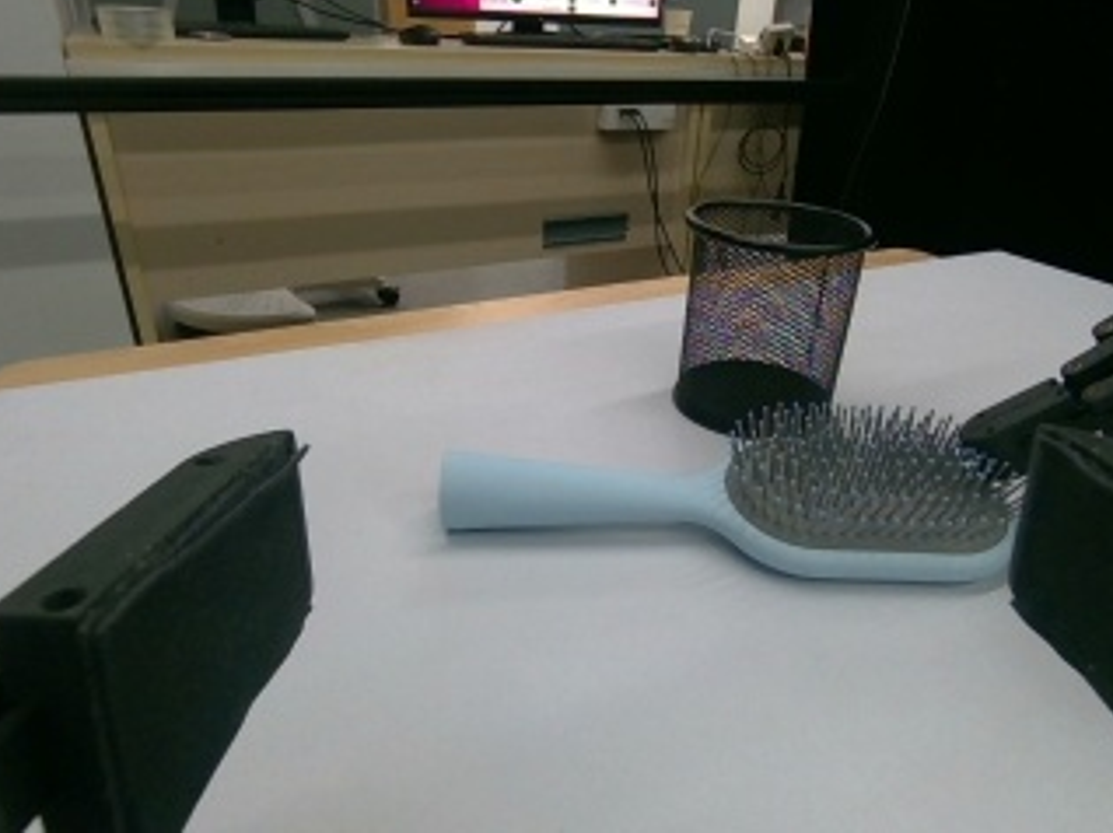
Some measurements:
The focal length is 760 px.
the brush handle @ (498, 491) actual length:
9.7 cm.
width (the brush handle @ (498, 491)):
2.2 cm.
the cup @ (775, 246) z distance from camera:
32.7 cm.
